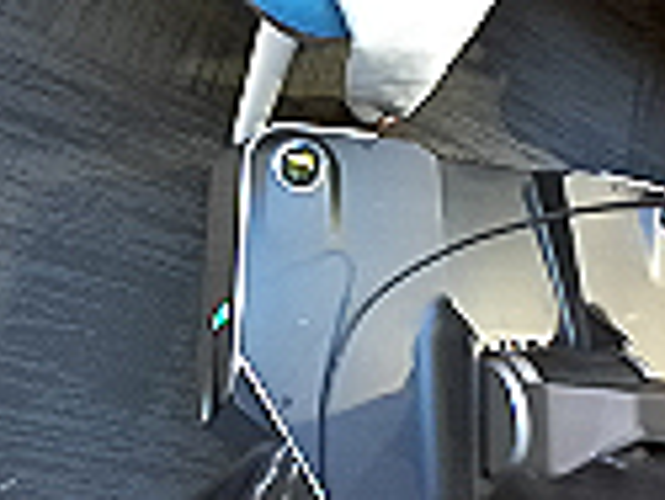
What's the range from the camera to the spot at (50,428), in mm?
614 mm.
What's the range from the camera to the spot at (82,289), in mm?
650 mm.
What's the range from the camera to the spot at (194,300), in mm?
695 mm.
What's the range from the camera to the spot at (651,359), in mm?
581 mm.
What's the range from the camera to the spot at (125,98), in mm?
713 mm.
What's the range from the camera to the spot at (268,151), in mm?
487 mm.
